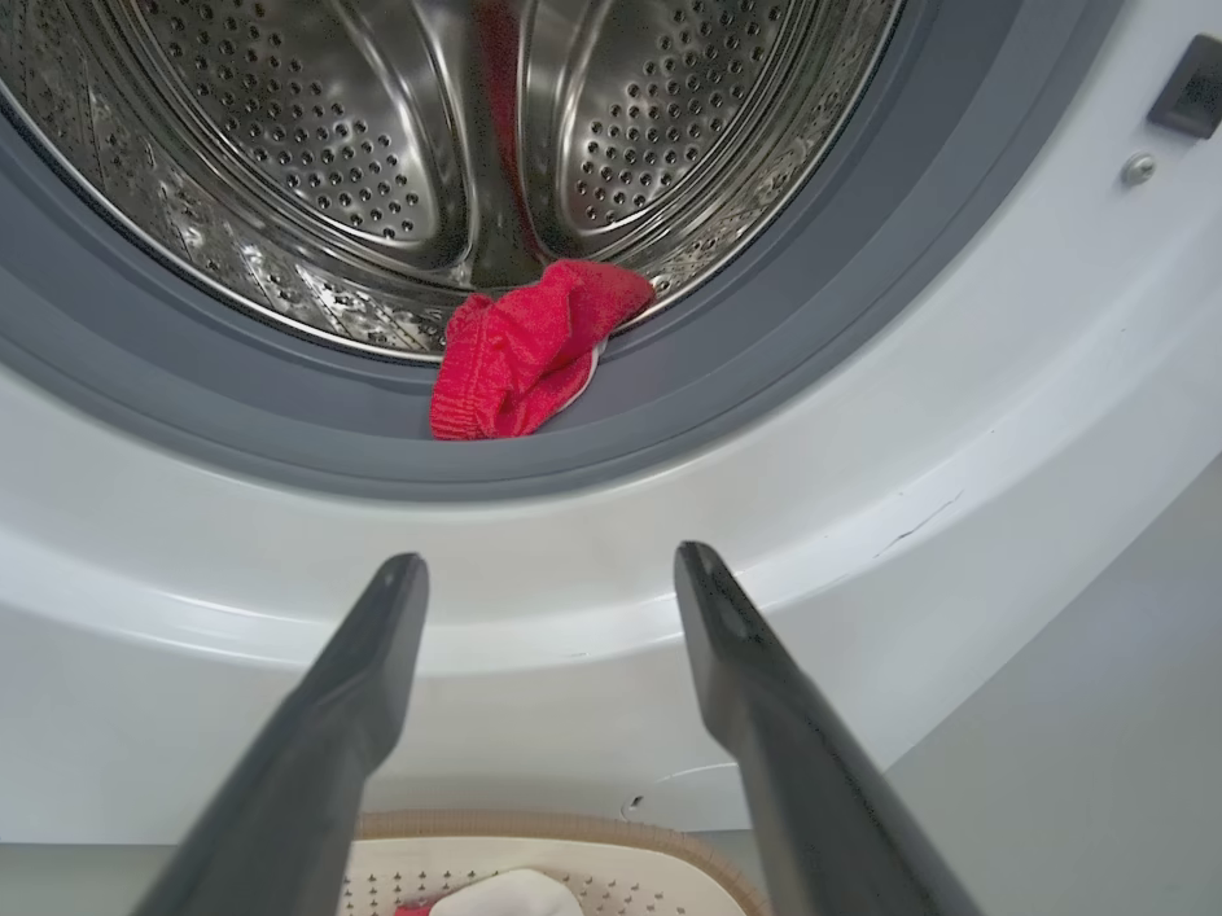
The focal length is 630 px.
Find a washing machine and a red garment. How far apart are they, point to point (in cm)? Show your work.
Washing machine: pixel (1, 584), depth: about 19.5 cm
Red garment: pixel (526, 347), depth: about 20.3 cm
Offset in the image plane: about 18.4 cm
Depth offset = 20.3 - 19.5 = 0.8 cm
Straight-line distance = sqrt(offset in the image plane^2 + depth offset^2) = sqrt(18.4^2 + 0.8^2) = 18.4 cm
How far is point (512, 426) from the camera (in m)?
0.204
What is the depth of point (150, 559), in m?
0.210
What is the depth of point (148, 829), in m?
0.317
